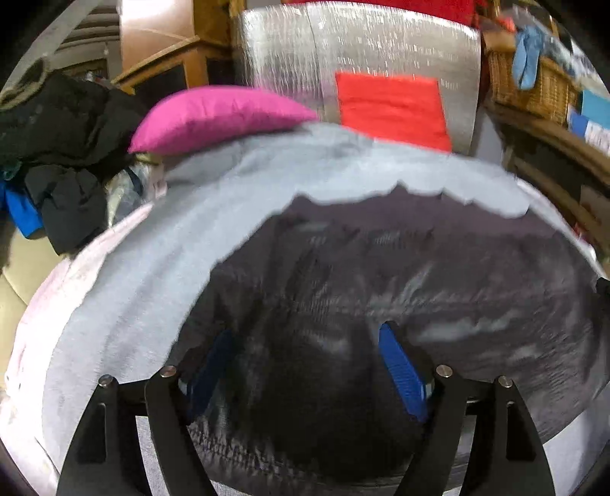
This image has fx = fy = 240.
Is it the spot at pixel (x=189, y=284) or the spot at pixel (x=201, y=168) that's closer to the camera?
spot at pixel (x=189, y=284)
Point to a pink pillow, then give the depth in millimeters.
(x=217, y=114), 374 mm
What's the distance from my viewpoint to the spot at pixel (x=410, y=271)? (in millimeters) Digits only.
176
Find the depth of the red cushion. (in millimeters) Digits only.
612
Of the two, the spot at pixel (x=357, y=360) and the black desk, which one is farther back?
Not in frame.
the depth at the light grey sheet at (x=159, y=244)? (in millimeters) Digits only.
296
